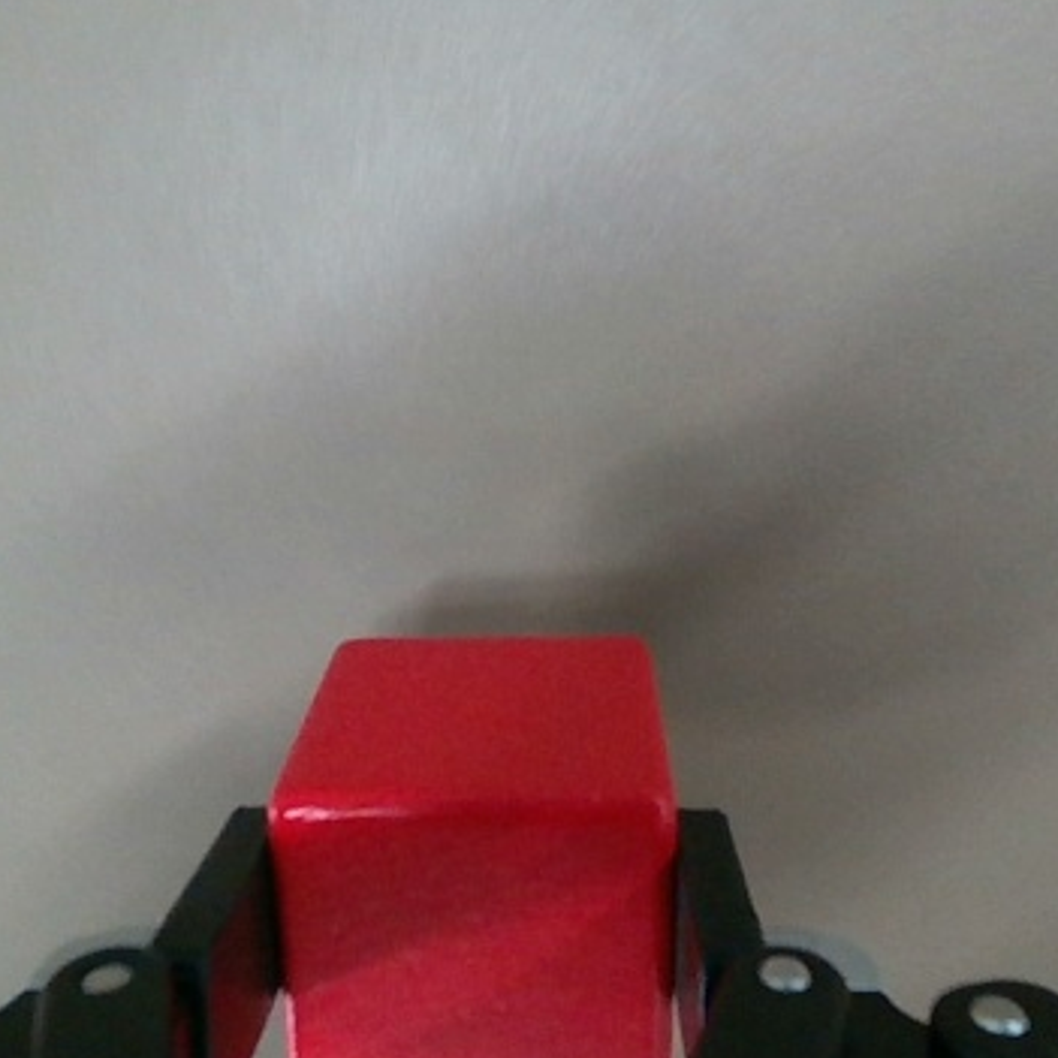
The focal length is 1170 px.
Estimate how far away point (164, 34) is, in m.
0.20
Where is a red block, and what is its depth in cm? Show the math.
Pixel: (474, 791)
Edge pixels: (278, 884), (670, 884)
Apparent span = 670 − 278 = 392 px
Physical span ≈ 4.7 cm
Depth = focal length × physical span ÷ apparent span = 1170 × 4.7 ÷ 392 = 14.0 cm
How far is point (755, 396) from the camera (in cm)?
21.5
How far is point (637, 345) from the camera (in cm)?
21.4
